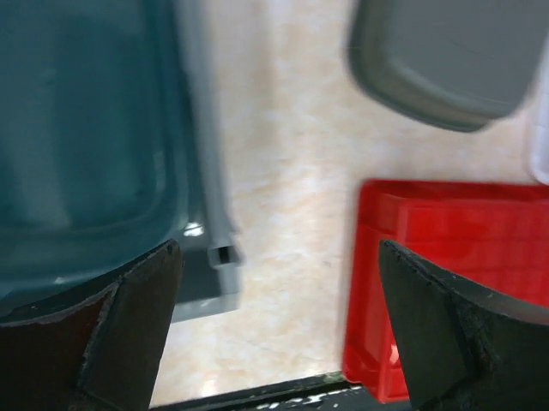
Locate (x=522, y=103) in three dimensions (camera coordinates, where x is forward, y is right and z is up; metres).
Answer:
(0.406, 0.299, 0.126)

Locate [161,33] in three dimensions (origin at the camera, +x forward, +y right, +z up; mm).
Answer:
(350, -124, 182)

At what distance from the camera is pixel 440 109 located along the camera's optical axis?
0.408 metres

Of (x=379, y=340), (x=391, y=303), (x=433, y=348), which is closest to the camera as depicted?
(x=433, y=348)

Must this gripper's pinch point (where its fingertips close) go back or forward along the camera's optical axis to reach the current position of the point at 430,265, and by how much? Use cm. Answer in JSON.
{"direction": "back", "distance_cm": 4.0}

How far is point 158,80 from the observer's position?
35.7cm

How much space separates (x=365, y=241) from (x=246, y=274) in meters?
0.157

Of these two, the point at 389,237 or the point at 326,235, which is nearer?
the point at 389,237

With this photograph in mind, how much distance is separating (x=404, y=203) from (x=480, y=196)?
124 millimetres

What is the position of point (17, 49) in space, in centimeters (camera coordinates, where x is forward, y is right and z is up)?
(32.1, -25.3, 15.2)

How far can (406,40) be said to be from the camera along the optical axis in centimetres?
35.3

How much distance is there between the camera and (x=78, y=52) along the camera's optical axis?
1.098ft

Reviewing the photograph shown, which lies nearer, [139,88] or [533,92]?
[139,88]

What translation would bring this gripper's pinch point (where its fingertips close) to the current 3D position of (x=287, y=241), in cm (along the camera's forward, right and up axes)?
(27.7, 1.0, -2.5)

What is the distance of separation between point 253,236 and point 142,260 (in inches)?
11.79

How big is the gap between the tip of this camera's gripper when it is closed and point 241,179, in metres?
0.258

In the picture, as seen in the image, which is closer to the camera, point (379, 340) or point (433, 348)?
point (433, 348)

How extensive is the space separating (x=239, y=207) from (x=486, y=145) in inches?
14.24

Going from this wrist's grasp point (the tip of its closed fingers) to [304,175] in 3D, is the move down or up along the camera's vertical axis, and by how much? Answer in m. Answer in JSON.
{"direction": "up", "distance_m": 0.057}

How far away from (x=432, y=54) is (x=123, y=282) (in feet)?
1.283

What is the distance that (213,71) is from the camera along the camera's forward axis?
1.214ft

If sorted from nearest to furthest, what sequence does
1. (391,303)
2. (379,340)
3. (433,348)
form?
(433,348) → (391,303) → (379,340)

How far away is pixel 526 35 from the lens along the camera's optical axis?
38.9 centimetres

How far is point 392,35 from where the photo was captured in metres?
0.349

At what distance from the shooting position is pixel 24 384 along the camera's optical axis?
0.204ft

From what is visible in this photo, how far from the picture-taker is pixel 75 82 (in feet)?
1.109
